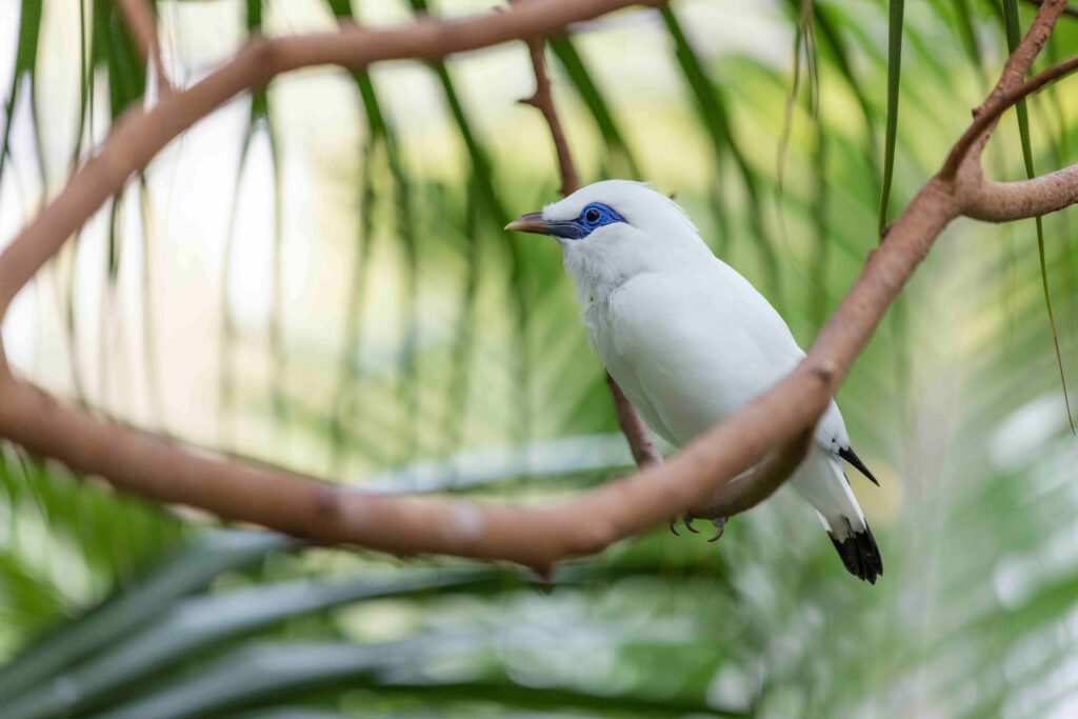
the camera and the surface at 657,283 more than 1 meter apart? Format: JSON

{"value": false}

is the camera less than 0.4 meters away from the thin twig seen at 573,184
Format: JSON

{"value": false}

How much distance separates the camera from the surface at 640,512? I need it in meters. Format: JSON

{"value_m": 0.476}

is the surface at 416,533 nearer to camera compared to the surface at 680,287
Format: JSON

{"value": true}

